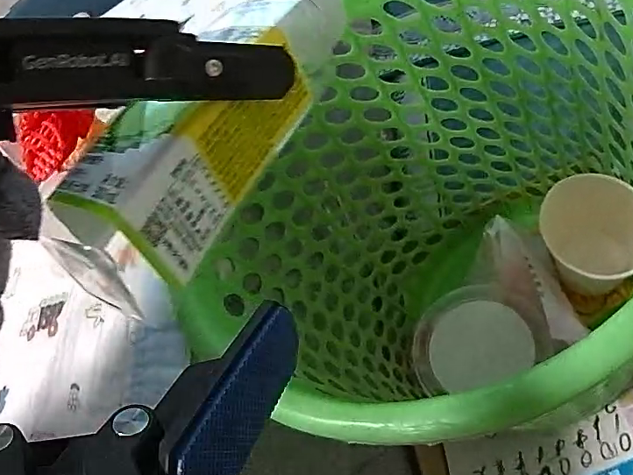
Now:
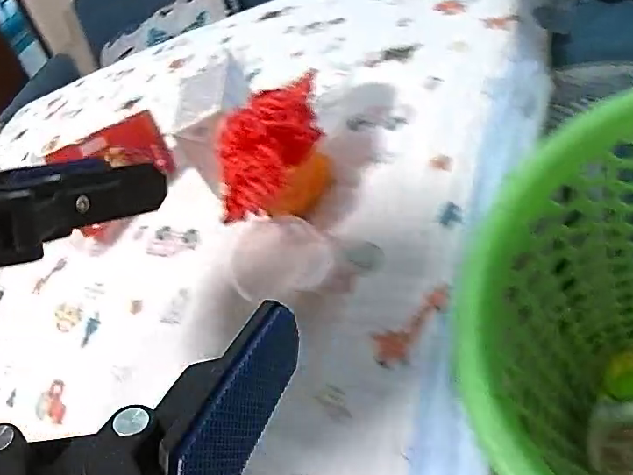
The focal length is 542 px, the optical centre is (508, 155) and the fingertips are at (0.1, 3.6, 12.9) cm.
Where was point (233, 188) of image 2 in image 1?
[29, 164]
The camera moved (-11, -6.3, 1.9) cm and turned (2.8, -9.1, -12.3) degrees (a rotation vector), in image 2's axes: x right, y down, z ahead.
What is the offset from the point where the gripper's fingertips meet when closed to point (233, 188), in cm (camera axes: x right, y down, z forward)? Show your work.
Same point in image 1: (29, 164)
Lens distortion: too large to triangulate
Depth by eye ≈ 27.6 cm
Right of the camera ≈ -15.5 cm
Down from the camera ≈ 1.9 cm
From the fingertips = (right, down, depth) - fingertips = (-15.5, 1.9, 27.6) - (0.1, 3.6, 12.9) = (-15.6, -1.7, 14.7) cm
Between the fingers? no
